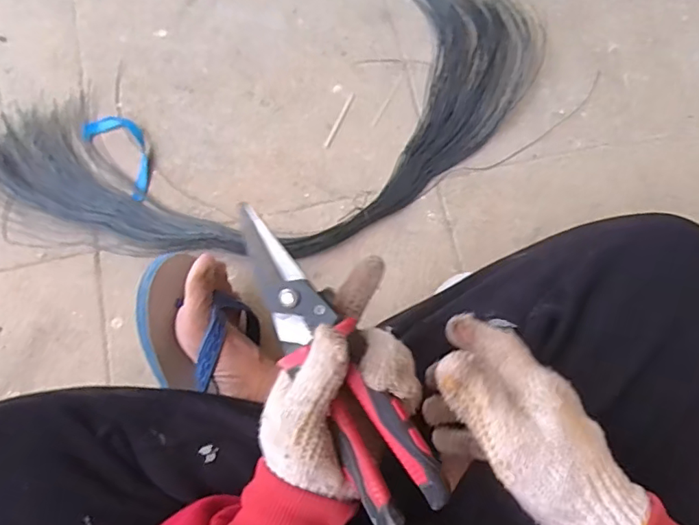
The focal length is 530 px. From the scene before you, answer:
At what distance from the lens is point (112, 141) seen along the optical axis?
698mm

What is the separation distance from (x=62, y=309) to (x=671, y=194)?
0.720m

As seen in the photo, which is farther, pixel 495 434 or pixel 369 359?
pixel 369 359

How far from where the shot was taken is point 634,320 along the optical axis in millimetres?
329

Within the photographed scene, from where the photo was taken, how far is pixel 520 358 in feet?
1.014

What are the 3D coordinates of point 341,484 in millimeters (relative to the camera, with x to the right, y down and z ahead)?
(-4, 139, 318)

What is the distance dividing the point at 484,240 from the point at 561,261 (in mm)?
235

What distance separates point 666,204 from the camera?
1.905ft

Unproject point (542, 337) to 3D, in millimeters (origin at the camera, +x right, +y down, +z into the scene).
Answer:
(136, 53, 353)

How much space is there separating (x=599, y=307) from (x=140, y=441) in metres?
0.352

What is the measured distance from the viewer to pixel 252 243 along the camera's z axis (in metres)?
0.345

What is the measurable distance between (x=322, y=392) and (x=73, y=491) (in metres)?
0.252

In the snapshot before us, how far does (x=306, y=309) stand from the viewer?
333 mm

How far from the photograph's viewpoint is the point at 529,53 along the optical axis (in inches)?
25.97

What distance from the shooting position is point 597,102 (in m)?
0.640

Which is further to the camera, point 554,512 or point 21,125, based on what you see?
point 21,125

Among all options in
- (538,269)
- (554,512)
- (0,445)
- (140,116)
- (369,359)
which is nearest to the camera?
(554,512)

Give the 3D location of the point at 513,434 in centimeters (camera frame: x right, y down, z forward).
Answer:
(8.7, 9.0, 26.0)

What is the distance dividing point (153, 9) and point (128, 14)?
33 millimetres

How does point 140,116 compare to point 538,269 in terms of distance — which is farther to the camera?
point 140,116

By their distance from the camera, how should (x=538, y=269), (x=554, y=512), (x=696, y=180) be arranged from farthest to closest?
1. (x=696, y=180)
2. (x=538, y=269)
3. (x=554, y=512)

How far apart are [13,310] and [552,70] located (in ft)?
2.330

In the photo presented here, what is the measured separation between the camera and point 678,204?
1.896ft
